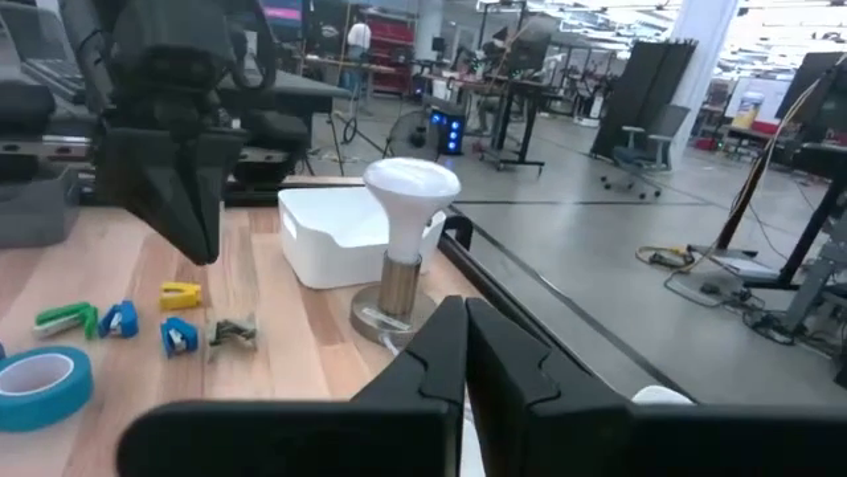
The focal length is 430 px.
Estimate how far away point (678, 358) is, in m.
2.057
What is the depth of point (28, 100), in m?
0.218
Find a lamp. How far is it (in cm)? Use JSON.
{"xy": [413, 184], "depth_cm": 38.7}
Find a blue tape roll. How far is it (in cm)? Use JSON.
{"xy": [45, 375], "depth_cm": 31.9}
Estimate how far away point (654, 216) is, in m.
4.145
